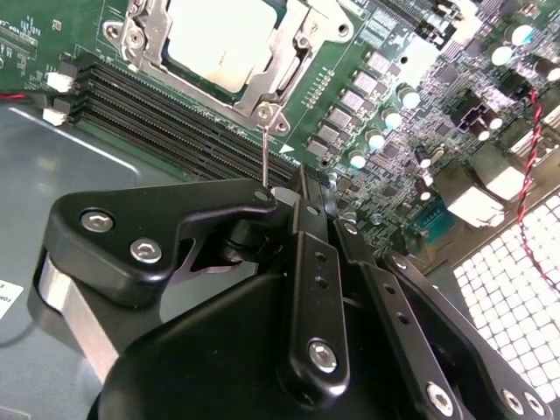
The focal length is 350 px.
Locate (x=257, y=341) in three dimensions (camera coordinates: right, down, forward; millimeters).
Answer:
(-4, 26, 68)

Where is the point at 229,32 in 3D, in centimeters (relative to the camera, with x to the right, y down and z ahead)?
(-2.2, -7.8, 15.3)

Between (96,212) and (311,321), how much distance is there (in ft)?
0.169

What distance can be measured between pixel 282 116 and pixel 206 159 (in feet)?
0.172

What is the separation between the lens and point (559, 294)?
0.137m

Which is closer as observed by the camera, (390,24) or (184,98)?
(390,24)

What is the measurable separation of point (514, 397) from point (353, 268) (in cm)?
4.8

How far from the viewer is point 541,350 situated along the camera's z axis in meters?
0.134

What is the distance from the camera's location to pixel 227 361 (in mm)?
62

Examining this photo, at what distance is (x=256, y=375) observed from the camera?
0.062 metres

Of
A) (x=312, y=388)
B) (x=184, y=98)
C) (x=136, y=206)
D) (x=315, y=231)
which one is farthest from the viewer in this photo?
(x=184, y=98)

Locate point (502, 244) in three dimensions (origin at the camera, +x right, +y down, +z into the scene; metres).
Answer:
(0.110, 0.018, 0.168)

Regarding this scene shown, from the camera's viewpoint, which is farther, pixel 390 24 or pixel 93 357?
pixel 390 24

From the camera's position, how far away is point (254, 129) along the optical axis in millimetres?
188

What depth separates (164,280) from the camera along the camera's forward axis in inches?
2.82

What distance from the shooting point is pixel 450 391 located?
68 millimetres

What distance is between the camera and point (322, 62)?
165 mm

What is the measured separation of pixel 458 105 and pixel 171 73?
14.3 centimetres

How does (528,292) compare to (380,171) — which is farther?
(380,171)

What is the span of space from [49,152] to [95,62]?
0.176 ft

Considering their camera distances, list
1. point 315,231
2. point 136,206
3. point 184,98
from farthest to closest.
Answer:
point 184,98 → point 315,231 → point 136,206

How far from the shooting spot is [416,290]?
0.354ft

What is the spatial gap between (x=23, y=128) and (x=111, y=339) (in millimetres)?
172
